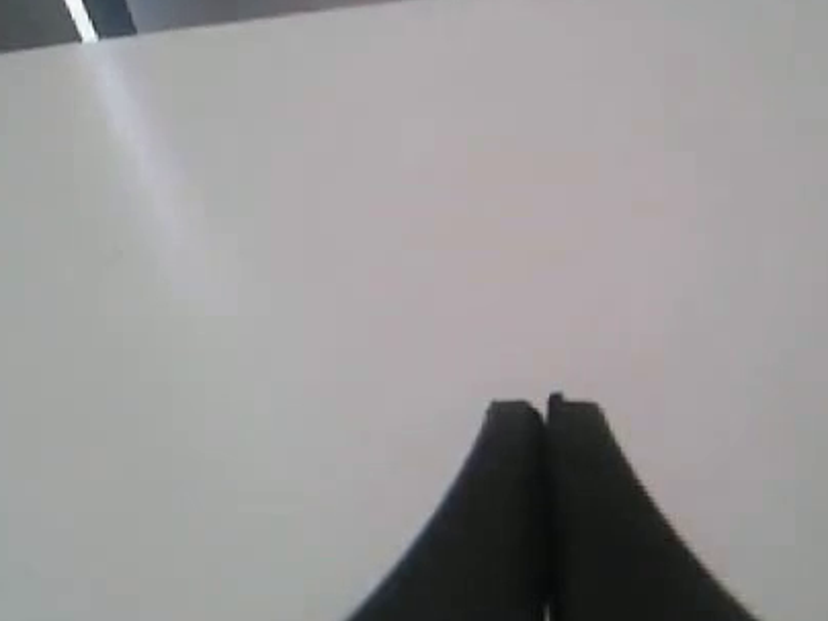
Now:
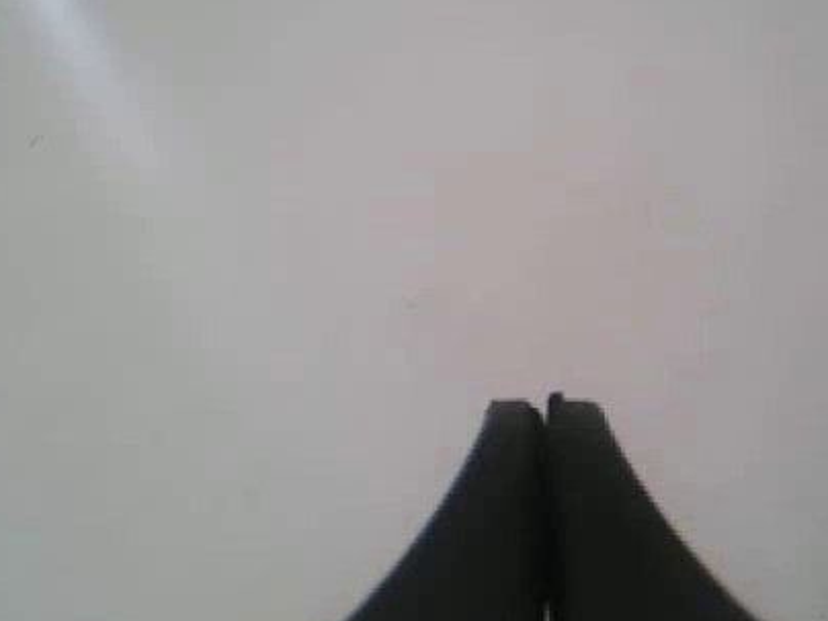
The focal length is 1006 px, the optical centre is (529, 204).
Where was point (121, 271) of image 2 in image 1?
[181, 397]
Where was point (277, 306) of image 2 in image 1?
[330, 446]
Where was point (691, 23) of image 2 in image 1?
[747, 198]
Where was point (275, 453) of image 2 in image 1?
[318, 599]
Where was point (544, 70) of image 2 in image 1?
[602, 232]
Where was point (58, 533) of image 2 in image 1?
out of view
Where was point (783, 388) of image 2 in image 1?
out of view
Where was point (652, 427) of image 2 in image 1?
hidden
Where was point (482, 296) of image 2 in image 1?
hidden
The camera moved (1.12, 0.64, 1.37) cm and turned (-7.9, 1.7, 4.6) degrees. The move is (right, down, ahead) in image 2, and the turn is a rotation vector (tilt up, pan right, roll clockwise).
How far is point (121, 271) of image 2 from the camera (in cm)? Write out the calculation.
Same point in image 1: (181, 397)
Lens distortion: small
With the camera's turn undone = (181, 397) rotated by (7.9, -1.7, -4.6) degrees = (165, 285)
Shift in x = 165 − 121 = 44 px
Pixels from centre = 165 − 529 = -364 px
Depth = (focal length × move right − pixels from centre × move ahead) ÷ shift = (1006 × 1.12 − (-364) × 1.37) ÷ 44 = (1126.72 − (-498.68)) ÷ 44 = 1625.4 ÷ 44 = 36.9 cm
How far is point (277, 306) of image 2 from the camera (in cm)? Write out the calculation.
Same point in image 1: (330, 446)
Lens distortion: small
With the camera's turn undone = (330, 446) rotated by (7.9, -1.7, -4.6) degrees = (318, 320)
Shift in x = 318 − 277 = 41 px
Pixels from centre = 318 − 529 = -211 px
Depth = (focal length × move right − pixels from centre × move ahead) ÷ shift = (1006 × 1.12 − (-211) × 1.37) ÷ 41 = (1126.72 − (-289.07)) ÷ 41 = 1415.79 ÷ 41 = 34.5 cm
